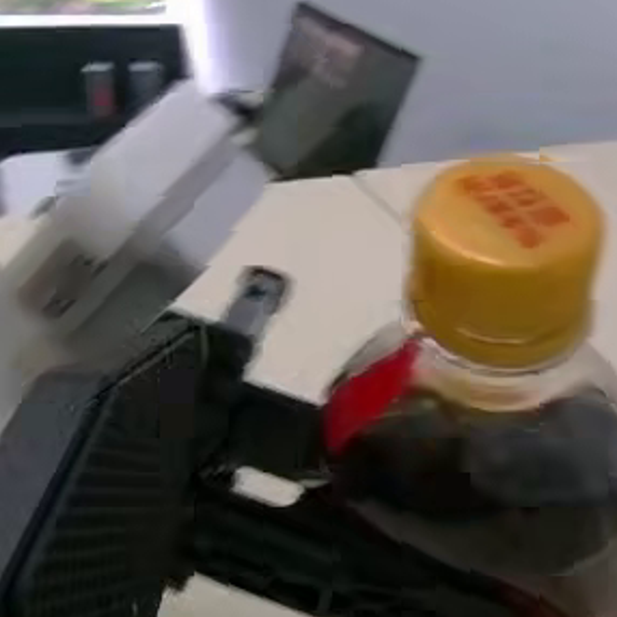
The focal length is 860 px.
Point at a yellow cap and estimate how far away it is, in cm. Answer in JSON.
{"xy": [510, 231], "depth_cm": 11.2}
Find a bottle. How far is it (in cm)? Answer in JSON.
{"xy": [484, 436], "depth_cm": 13.0}
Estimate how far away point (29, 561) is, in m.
0.061
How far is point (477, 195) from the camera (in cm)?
11.9
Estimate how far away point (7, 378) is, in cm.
17.5
